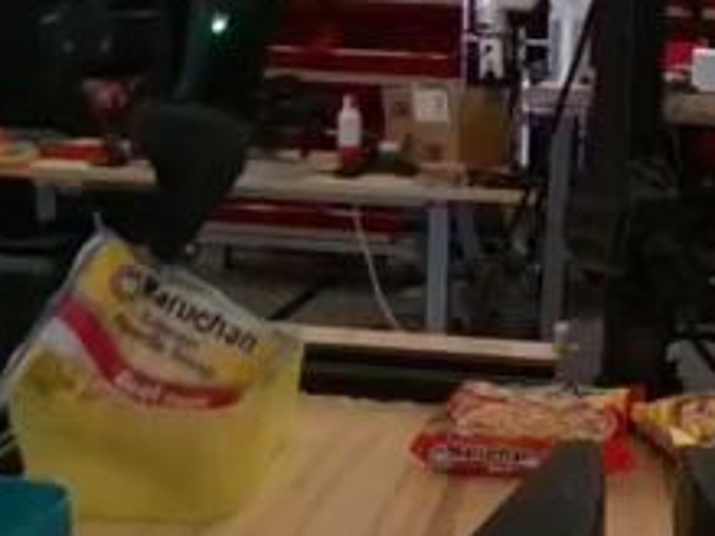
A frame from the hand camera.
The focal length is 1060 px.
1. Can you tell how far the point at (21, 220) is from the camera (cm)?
357.8 cm
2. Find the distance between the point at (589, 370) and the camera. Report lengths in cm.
77.3 cm
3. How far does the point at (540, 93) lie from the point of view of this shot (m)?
2.671 m
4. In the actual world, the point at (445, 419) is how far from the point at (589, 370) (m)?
0.154 m
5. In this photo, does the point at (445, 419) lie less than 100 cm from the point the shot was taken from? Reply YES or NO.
YES
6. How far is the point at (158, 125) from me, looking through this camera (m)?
0.536 m
